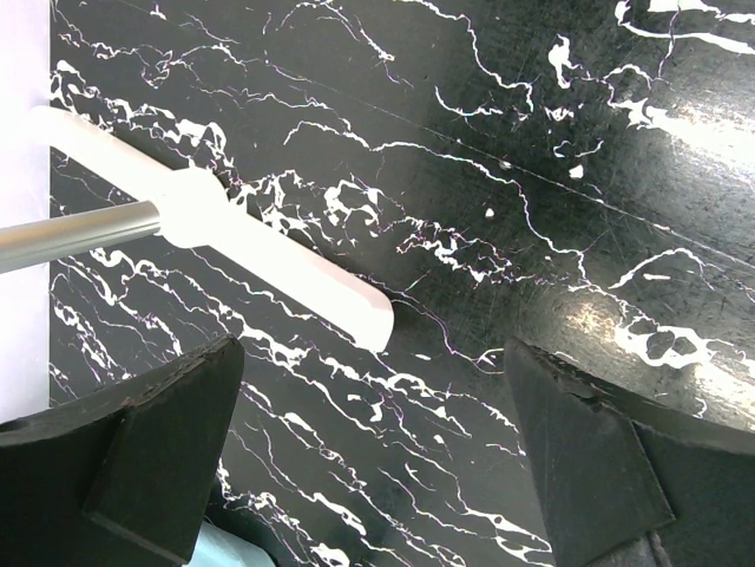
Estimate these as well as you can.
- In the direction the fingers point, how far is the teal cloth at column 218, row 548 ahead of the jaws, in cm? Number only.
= 0.8
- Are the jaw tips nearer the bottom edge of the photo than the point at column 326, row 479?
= no
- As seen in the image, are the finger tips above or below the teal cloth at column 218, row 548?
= above
